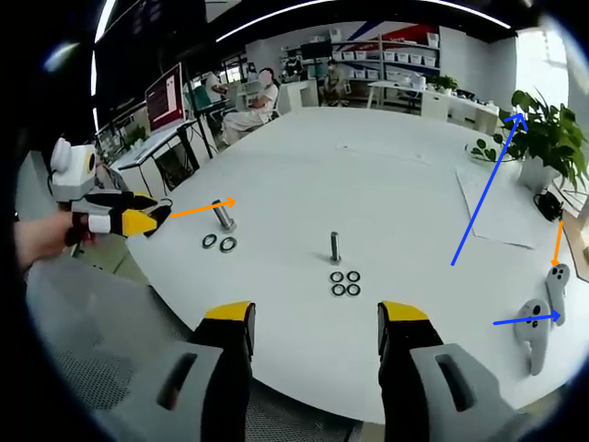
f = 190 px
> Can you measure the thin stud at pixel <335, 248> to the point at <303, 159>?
349 millimeters
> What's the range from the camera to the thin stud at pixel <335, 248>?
261 millimeters
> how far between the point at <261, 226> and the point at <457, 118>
5180 millimeters
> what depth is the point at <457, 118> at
3113 millimeters
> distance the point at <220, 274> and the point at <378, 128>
732 millimeters
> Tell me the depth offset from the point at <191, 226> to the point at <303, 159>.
144 millimeters
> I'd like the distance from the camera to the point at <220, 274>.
290 millimeters
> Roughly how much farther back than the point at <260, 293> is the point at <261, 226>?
99 millimeters
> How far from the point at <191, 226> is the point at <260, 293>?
257 millimeters
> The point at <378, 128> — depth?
676 millimeters
